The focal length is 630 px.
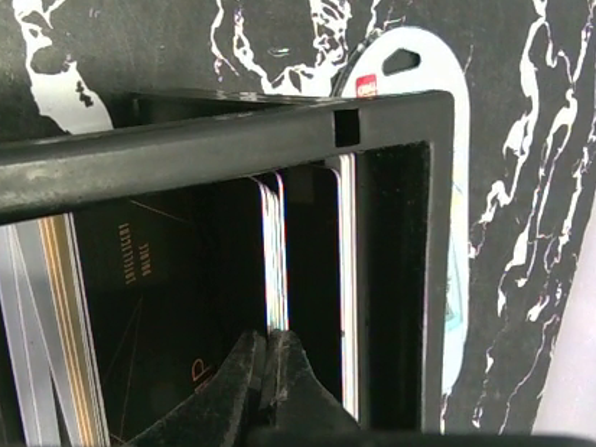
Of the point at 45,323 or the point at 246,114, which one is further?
the point at 45,323

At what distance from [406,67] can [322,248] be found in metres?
0.122

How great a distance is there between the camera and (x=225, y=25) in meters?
0.189

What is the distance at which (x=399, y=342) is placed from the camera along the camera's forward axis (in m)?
0.154

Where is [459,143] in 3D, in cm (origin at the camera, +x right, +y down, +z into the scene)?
(7.0, -3.4, 27.4)

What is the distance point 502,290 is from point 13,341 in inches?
9.89

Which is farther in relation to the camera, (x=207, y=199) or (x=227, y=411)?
(x=207, y=199)

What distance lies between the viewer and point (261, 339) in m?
0.134

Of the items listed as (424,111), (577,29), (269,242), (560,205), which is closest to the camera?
(424,111)

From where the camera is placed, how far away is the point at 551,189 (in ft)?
1.114

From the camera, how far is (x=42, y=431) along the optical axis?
152 millimetres

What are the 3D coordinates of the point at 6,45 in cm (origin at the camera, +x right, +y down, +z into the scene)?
(-6.9, -4.2, 15.1)

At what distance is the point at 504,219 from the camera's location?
1.028 feet

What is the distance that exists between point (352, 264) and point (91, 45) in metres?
0.088

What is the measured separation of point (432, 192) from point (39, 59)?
0.100 meters

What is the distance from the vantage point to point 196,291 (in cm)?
18.3

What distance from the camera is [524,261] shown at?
13.21 inches

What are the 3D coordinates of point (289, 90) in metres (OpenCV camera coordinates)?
(-0.003, -0.043, 0.210)

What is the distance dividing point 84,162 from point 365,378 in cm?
9.8

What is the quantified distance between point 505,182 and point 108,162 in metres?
0.252

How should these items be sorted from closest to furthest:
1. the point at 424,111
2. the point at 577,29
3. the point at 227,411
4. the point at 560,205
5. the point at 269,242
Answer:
the point at 227,411 → the point at 424,111 → the point at 269,242 → the point at 577,29 → the point at 560,205

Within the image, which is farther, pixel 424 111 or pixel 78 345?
pixel 78 345

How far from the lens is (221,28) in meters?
0.188
